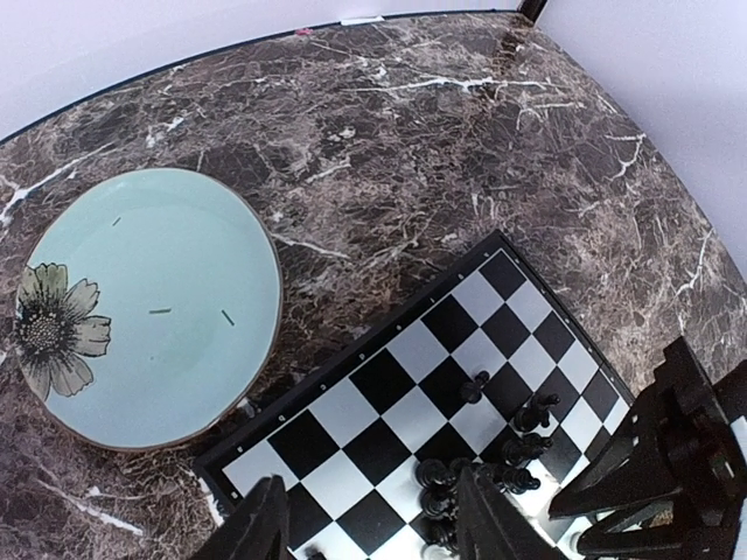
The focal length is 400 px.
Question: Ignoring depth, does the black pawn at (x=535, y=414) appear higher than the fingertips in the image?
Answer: yes

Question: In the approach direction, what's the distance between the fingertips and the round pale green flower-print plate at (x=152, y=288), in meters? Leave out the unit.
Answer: 0.161

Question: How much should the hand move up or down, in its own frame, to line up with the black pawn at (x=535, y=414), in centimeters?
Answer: down by 8.6

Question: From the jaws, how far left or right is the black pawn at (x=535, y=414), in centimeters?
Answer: right by 10.7

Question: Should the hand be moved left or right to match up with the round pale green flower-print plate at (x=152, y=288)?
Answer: left

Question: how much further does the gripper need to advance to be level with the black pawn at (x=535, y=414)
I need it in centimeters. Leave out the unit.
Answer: 11.6

